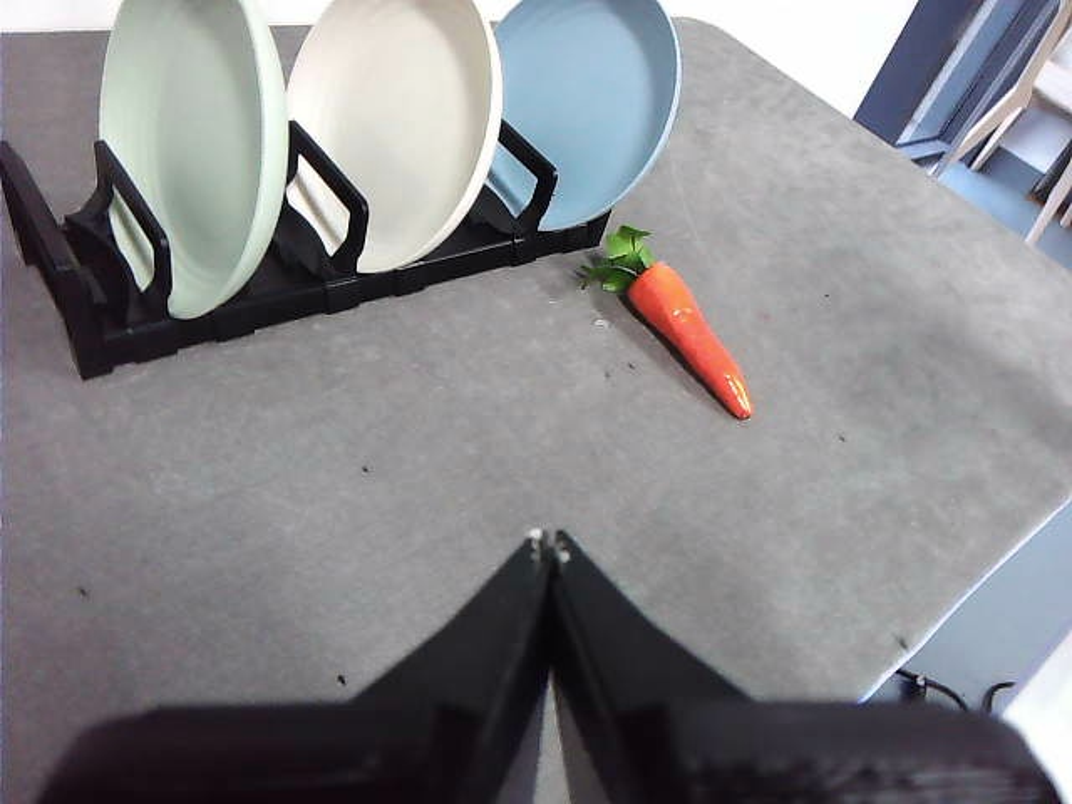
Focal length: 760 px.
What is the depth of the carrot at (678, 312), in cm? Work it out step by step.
True size: about 14.6 cm
Opposite edges: (608, 246), (741, 373)
Apparent size = sqrt((741 - 608)^2 + (373 - 246)^2) = 184 px
Distance from the camera = focal length * true size / apparent size = 760 * 14.6 / 184 = 60.3 cm
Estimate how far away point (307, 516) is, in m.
0.40
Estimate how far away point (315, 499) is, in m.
0.41
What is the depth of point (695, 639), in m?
0.42
